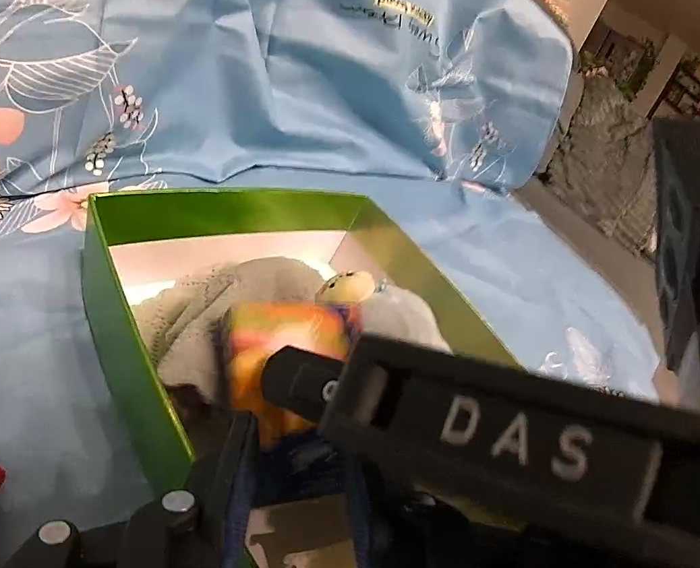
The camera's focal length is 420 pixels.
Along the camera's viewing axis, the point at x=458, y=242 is 44.3 centimetres out.
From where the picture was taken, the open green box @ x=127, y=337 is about 13.2 centimetres away.
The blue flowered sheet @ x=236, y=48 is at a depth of 33.0 centimetres.
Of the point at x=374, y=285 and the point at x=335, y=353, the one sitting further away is the point at x=374, y=285.
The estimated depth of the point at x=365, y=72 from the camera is 39.5 centimetres.
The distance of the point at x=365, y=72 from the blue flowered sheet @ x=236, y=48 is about 13.5 centimetres.
